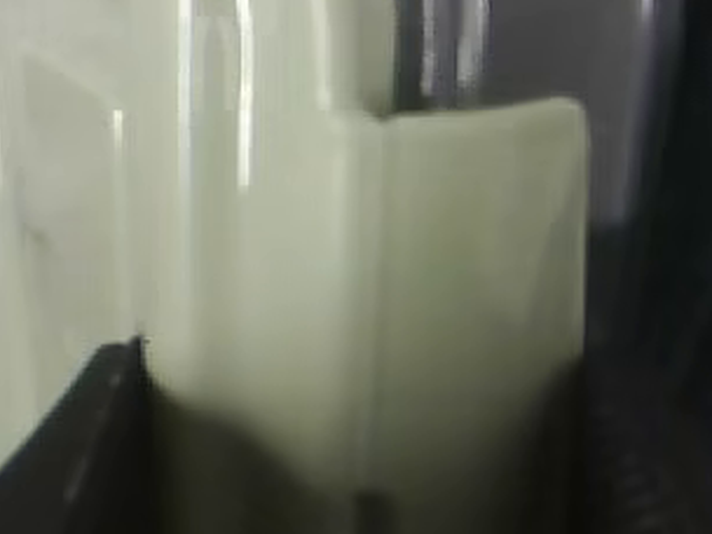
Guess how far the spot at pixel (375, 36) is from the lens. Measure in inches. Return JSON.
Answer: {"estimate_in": 3.6}
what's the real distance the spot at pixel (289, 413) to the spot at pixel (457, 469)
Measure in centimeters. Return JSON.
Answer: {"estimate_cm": 1.6}
